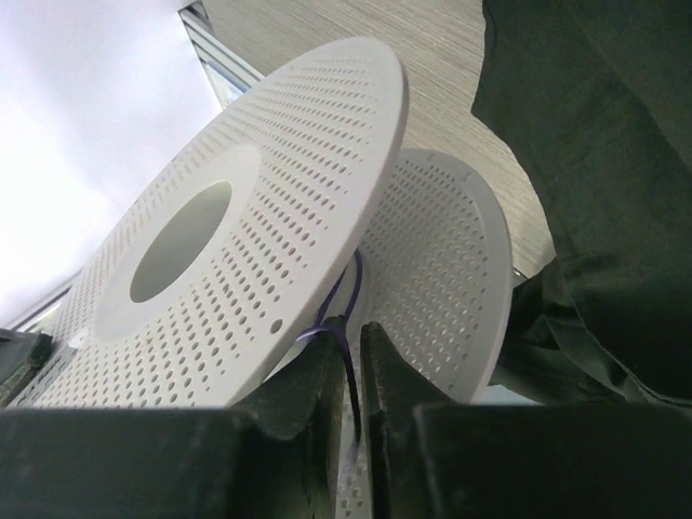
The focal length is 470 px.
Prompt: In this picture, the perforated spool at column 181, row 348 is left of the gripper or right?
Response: Left.

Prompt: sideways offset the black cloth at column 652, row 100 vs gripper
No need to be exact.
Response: 12 centimetres to the right.

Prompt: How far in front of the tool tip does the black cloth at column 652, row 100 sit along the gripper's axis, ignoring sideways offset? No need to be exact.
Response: 8 centimetres.

